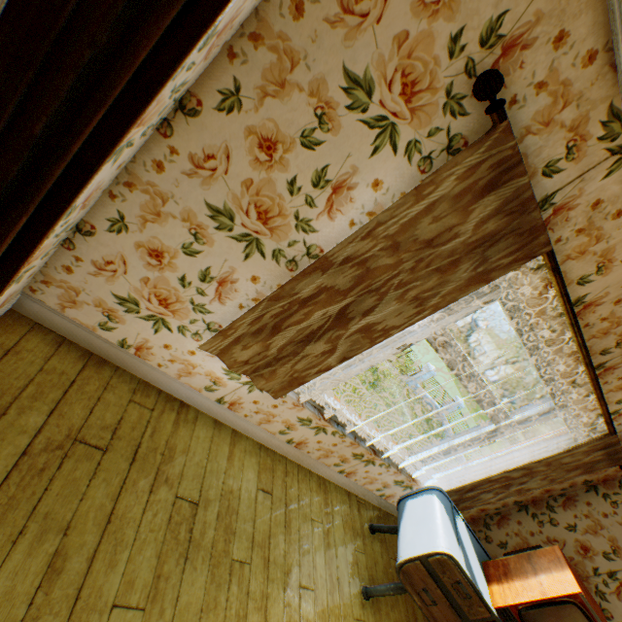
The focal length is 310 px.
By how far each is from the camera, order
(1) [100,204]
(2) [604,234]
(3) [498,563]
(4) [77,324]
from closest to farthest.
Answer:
(1) [100,204] → (2) [604,234] → (4) [77,324] → (3) [498,563]

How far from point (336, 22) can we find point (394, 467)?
3504 millimetres

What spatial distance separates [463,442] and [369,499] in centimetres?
132

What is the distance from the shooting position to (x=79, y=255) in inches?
63.7

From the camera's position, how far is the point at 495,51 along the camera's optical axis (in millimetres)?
1188

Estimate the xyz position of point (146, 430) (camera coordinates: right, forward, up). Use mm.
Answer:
(-1078, 2035, -779)

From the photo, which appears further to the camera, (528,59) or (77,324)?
(77,324)

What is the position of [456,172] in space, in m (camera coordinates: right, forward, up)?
(0.63, 1.35, 0.60)

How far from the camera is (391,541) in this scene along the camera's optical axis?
3.63 meters

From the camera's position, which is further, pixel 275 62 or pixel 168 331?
pixel 168 331

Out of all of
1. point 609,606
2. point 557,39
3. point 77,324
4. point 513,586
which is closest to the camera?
point 557,39

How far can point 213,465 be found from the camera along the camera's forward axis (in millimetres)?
2293

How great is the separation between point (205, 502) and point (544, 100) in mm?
2856

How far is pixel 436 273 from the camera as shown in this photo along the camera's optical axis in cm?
166

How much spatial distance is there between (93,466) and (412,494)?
2865 millimetres

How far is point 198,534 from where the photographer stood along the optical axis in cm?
195

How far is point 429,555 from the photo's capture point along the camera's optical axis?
2.53 m

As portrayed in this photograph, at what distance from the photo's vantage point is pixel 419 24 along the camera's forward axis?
1.13 metres

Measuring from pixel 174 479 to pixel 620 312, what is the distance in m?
3.11

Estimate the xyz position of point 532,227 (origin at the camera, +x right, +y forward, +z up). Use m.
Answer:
(1.08, 1.52, 0.41)

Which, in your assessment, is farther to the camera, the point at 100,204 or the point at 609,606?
the point at 609,606

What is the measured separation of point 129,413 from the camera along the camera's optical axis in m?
2.01

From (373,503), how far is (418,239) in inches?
138
